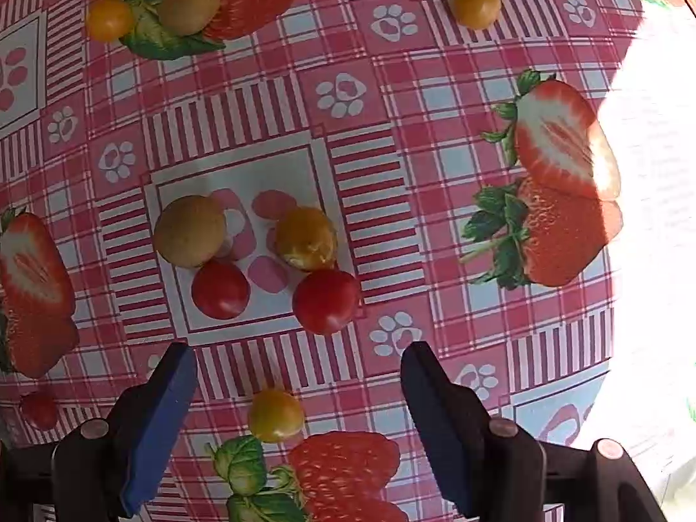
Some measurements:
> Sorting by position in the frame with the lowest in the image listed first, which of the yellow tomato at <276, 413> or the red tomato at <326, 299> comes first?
The yellow tomato.
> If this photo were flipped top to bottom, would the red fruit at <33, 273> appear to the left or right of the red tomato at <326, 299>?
Left.
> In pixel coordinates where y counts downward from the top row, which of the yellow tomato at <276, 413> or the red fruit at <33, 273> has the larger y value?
The yellow tomato.
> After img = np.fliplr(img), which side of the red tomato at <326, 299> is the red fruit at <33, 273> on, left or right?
Right.
